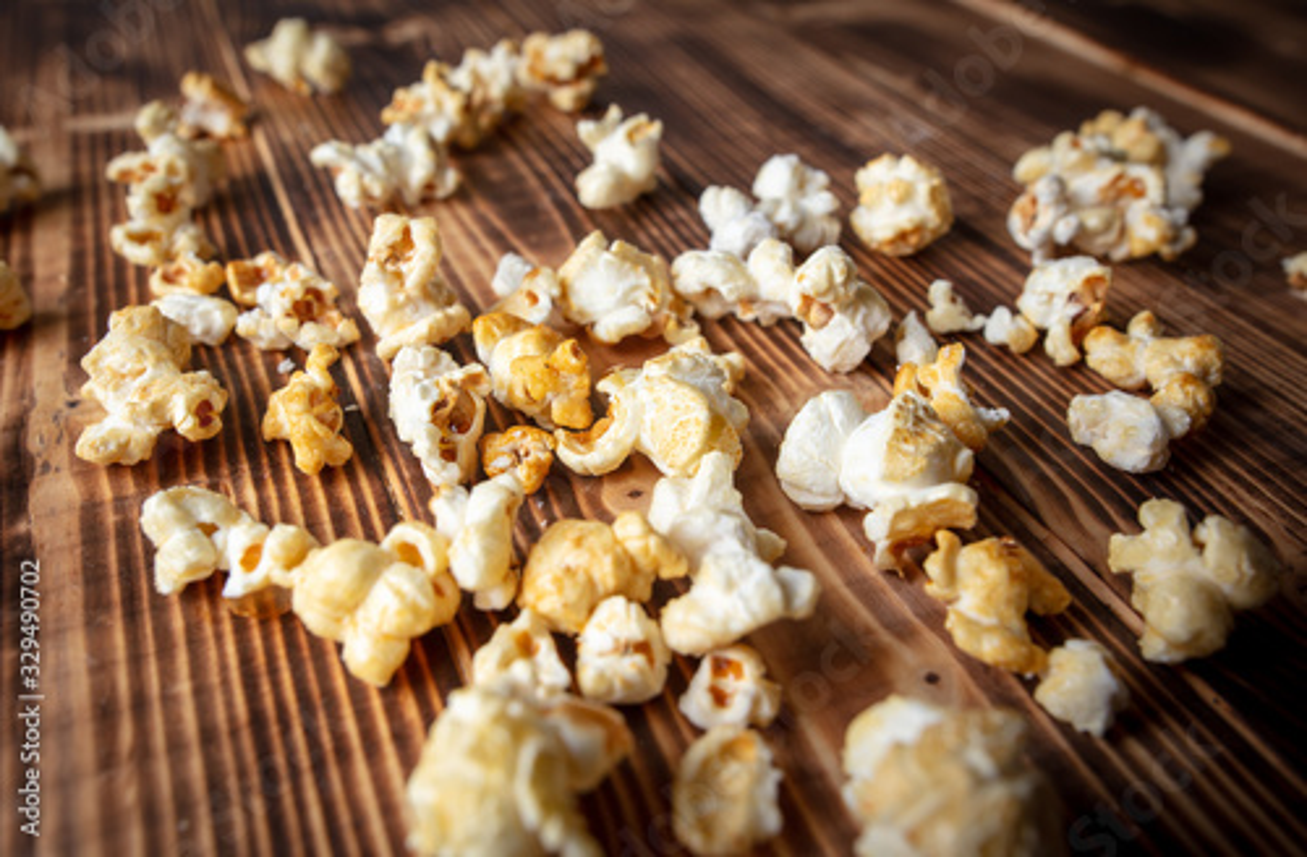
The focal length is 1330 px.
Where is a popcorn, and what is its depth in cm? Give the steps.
Location: (1112, 189)
Opposite edges: (1007, 218), (1227, 152)
Size in pixels = √((1227 - 1007)² + (218 - 152)²) = 230 px
Actual size ≈ 5.5 cm
Distance = focal length · actual size / size in pixels = 1330 · 5.5 / 230 = 31.8 cm
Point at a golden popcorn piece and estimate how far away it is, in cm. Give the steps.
Location: (1190, 578)
Opposite edges: (1120, 534), (1240, 610)
Size in pixels = √((1240 - 1120)² + (610 - 534)²) = 142 px
Actual size ≈ 2.4 cm
Distance = focal length · actual size / size in pixels = 1330 · 2.4 / 142 = 22.5 cm
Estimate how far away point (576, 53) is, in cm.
37.7
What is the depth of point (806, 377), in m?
0.283
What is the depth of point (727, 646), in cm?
22.2
